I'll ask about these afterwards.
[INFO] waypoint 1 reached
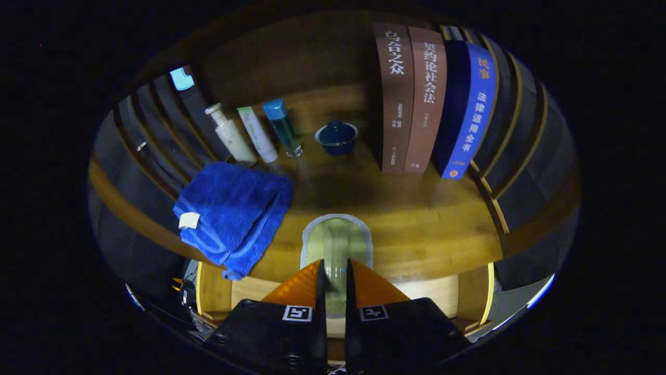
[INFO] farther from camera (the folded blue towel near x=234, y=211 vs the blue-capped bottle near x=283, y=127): the blue-capped bottle
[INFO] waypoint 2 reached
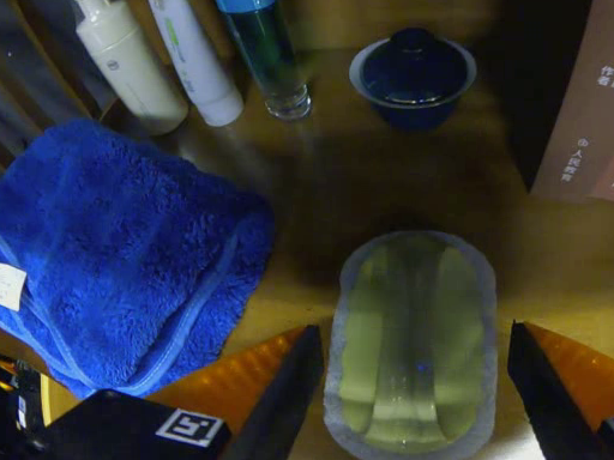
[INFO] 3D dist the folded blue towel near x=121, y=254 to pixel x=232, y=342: 7.8 centimetres
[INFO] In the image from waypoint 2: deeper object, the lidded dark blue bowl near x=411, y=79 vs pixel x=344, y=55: pixel x=344, y=55
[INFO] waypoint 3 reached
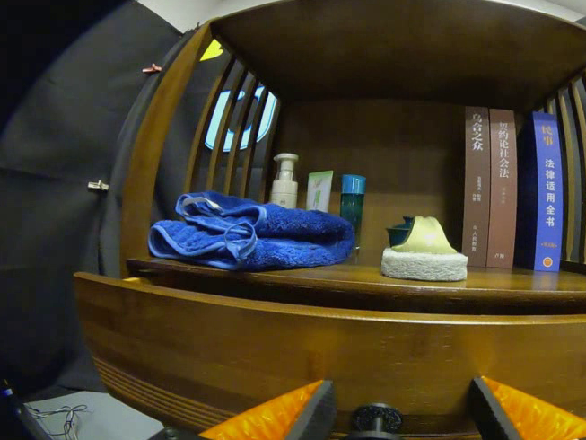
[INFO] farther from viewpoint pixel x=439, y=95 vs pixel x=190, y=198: pixel x=439, y=95
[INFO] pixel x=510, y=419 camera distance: 6.0 centimetres
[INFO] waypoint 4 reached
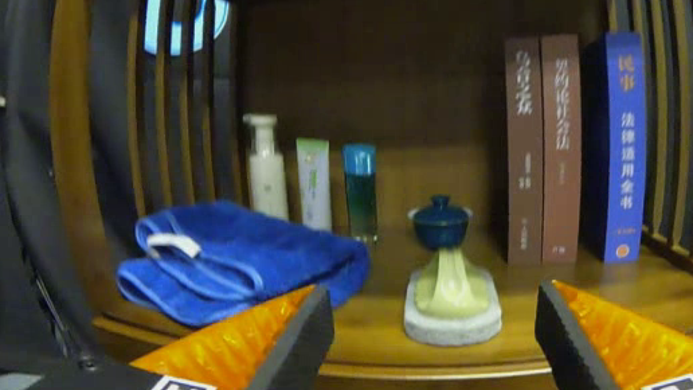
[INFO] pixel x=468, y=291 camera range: 30.8 centimetres
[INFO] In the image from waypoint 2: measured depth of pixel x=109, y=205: 19.1 centimetres
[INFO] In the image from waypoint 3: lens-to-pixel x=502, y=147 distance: 32.2 centimetres
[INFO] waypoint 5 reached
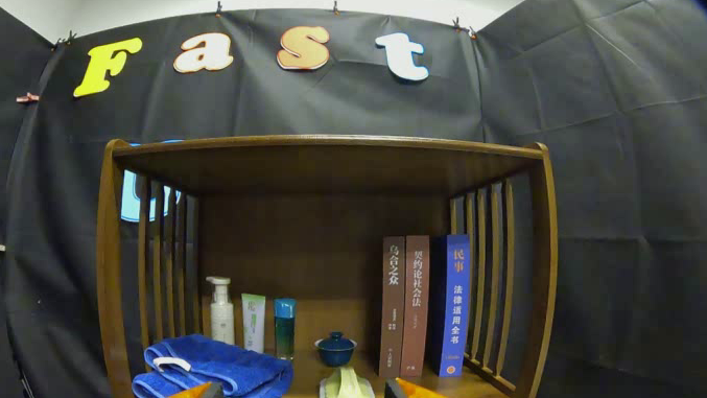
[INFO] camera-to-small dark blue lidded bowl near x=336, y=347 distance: 53.5 centimetres
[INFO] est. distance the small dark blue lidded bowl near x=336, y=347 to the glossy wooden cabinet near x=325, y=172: 33.6 centimetres
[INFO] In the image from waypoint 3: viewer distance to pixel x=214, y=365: 14.8 centimetres
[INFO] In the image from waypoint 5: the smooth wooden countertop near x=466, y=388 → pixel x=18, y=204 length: 147.4 centimetres
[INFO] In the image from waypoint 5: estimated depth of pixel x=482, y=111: 131.4 centimetres
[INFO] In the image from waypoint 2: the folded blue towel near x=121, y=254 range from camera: 17.8 centimetres
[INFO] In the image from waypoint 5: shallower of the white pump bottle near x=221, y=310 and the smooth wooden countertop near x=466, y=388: the smooth wooden countertop
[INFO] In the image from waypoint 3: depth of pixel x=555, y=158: 27.5 centimetres
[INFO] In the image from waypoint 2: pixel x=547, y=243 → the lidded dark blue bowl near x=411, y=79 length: 13.0 centimetres
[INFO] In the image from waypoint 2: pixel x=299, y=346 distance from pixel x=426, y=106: 15.4 centimetres
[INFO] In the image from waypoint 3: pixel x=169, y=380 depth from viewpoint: 16.0 centimetres
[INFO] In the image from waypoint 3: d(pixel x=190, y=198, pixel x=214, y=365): 21.8 centimetres
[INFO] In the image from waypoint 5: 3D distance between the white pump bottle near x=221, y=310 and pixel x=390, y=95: 102.2 centimetres
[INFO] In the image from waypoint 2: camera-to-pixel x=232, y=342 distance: 20.6 centimetres
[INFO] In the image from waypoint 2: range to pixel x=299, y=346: 13.7 centimetres
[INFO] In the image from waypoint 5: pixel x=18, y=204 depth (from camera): 79.2 centimetres
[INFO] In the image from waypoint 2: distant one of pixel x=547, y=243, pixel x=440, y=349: pixel x=547, y=243
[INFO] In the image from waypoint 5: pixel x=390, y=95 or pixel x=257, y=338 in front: pixel x=257, y=338
